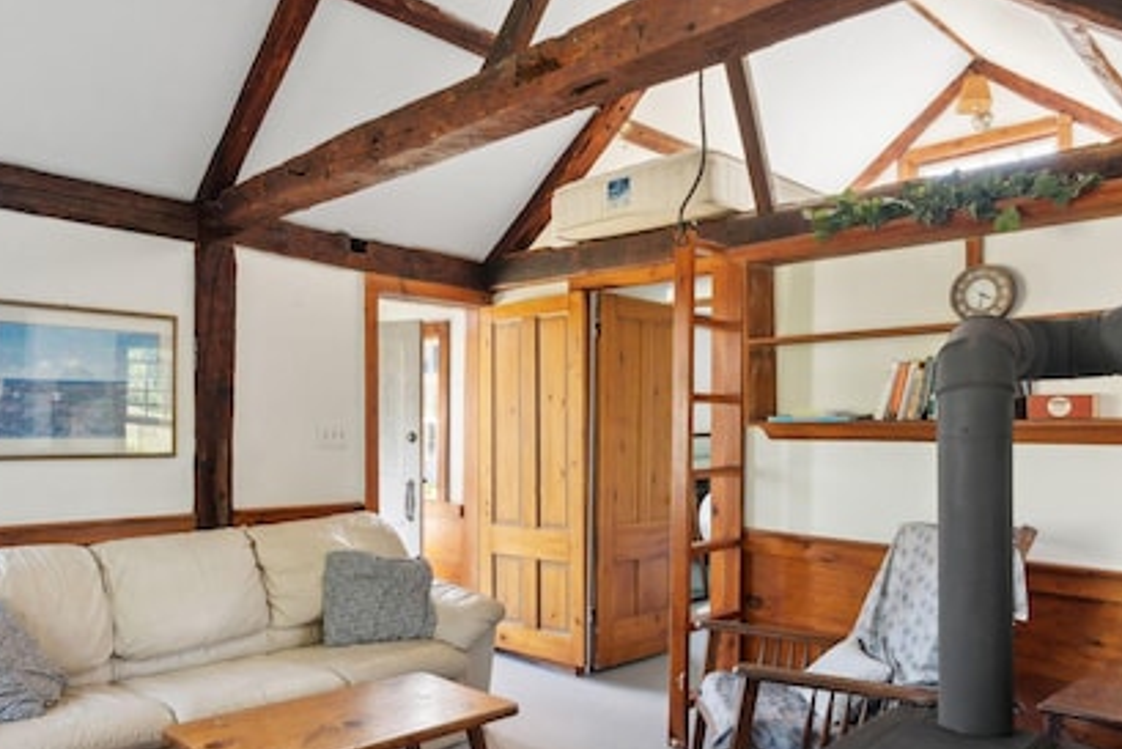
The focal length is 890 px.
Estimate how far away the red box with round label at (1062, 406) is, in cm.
318.6
